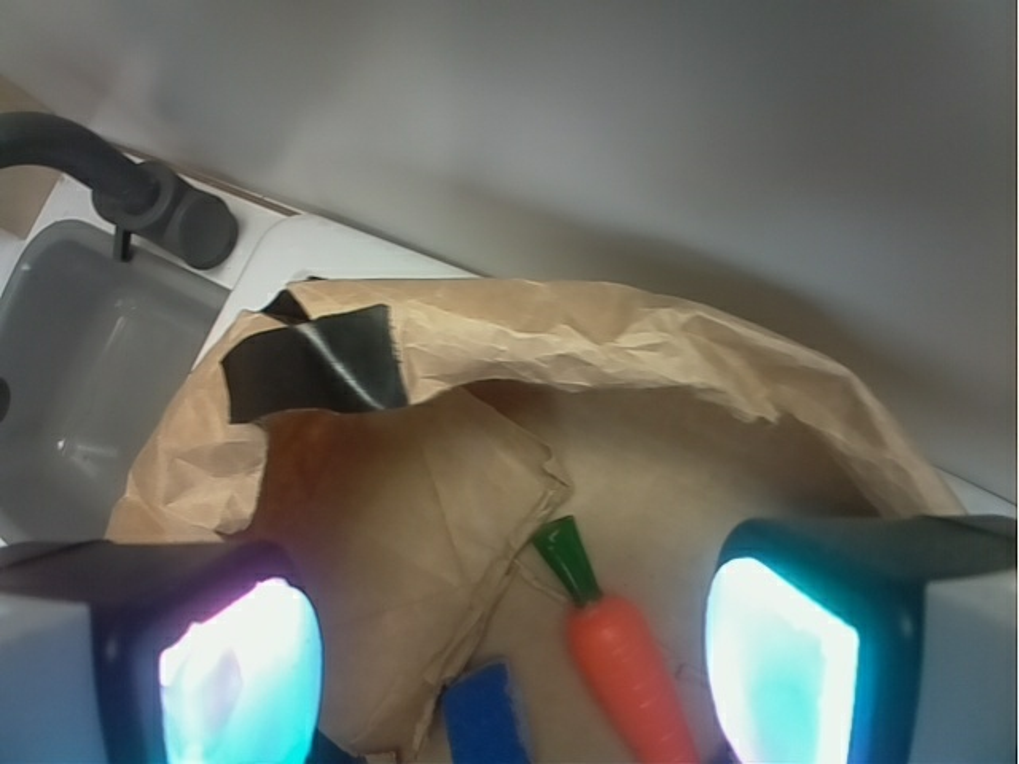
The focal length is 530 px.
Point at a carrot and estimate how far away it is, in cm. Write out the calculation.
Location: (613, 648)
Edge pixels: (577, 663), (649, 629)
Span in pixels = √((649 - 577)² + (663 - 629)²) = 80 px
Physical span ≈ 2.9 cm
Distance from the camera = focal length · physical span / span in pixels = 530 · 2.9 / 80 = 19.2 cm
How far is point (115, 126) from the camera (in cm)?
26.8
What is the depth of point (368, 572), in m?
0.22
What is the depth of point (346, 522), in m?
0.22
